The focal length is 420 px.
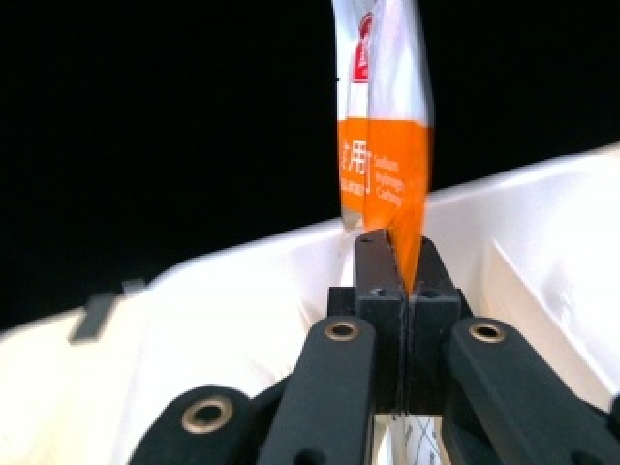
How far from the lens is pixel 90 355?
0.31 metres

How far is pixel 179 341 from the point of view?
205 millimetres

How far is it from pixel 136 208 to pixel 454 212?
2.601 ft

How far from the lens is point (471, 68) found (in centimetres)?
84.3

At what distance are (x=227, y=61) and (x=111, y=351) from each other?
531 mm

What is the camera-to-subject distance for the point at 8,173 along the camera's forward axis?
33.58 inches

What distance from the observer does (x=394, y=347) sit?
78mm

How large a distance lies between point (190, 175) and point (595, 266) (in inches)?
28.78

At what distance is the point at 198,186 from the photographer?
842 mm

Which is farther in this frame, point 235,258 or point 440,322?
point 235,258

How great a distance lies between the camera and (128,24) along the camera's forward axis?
2.170 feet

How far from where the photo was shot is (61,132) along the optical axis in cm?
78.7

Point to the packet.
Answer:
(384,146)

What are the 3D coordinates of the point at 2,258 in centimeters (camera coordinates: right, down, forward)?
(-67.5, 5.8, 99.1)

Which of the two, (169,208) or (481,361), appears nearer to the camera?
(481,361)

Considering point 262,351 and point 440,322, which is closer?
point 440,322

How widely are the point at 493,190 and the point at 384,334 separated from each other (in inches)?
5.86

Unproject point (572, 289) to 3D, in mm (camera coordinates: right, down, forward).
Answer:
(153, 33, 232)
